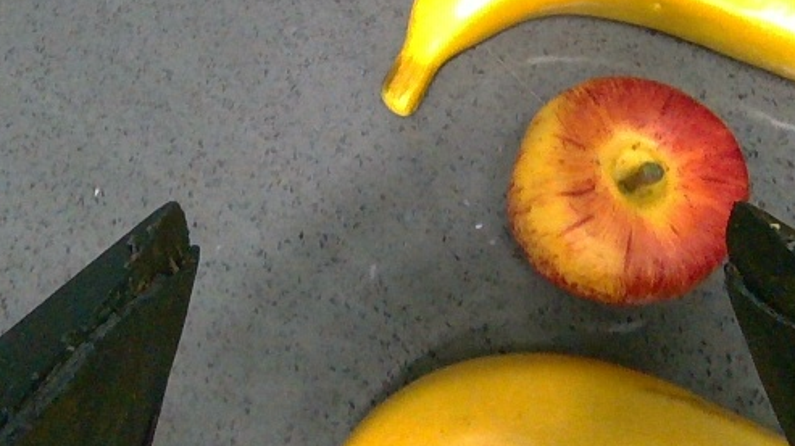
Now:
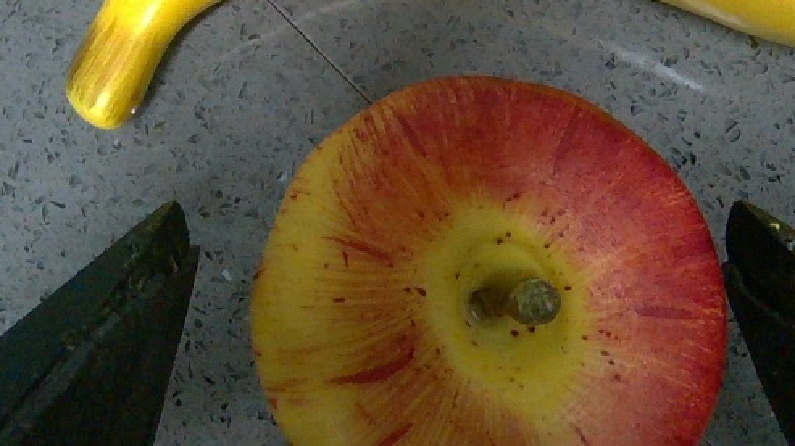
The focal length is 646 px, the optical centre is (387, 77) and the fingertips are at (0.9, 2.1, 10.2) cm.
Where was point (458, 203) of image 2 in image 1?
[615, 127]
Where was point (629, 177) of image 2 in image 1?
[699, 121]
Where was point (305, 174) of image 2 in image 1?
[540, 113]
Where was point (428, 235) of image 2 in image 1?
[601, 139]
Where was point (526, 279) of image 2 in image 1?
[647, 163]
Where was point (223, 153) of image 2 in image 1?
[463, 136]
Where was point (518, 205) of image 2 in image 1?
[644, 129]
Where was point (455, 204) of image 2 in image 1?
[614, 127]
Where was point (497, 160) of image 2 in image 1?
[634, 109]
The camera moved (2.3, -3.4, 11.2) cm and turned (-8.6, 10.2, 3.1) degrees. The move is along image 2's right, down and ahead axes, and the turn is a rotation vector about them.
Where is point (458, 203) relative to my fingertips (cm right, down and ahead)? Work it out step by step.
Same point in image 1: (615, 127)
Lens distortion: small
With the camera's turn undone = (615, 127) rotated by (8.6, -10.2, -3.1) degrees = (492, 21)
Disparity in y = 21 − 203 = -182 px
Pixels from centre = 21 − 77 = -56 px
Depth = (focal length × move down − pixels from centre × move ahead) / disparity = (646 × (-3.4) − (-56) × 11.2) / (-182) = (-2196.4 − (-627.2)) / (-182) = -1569.2 / (-182) = 8.6 cm
Right of the camera = (x − centre x) × depth / focal length = (458 − 387) × 8.6 / 646 = 0.9 cm
Down from the camera = (y − centre y) × depth / focal length = (203 − 77) × 8.6 / 646 = 1.7 cm
Offset = (right, down, depth) − fingertips = (0.9, 1.7, 8.6) − (0.9, 2.1, 10.2) = (0.0, -0.4, -1.6) cm
Between the fingers? maybe
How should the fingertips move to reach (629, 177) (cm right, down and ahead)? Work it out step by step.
Same point in image 1: (699, 121)
Lens distortion: small
With the camera's turn undone = (699, 121) rotated by (8.6, -10.2, -3.1) degrees = (567, 11)
Disparity in y = 11 − 177 = -166 px
Pixels from centre = 11 − 77 = -66 px
Depth = (focal length × move down − pixels from centre × move ahead) / disparity = (646 × (-3.4) − (-66) × 11.2) / (-166) = (-2196.4 − (-739.2)) / (-166) = -1457.2 / (-166) = 8.8 cm
Right of the camera = (x − centre x) × depth / focal length = (629 − 387) × 8.8 / 646 = 3.3 cm
Down from the camera = (y − centre y) × depth / focal length = (177 − 77) × 8.8 / 646 = 1.4 cm
Offset = (right, down, depth) − fingertips = (3.3, 1.4, 8.8) − (0.9, 2.1, 10.2) = (2.4, -0.7, -1.4) cm
Between the fingers? maybe
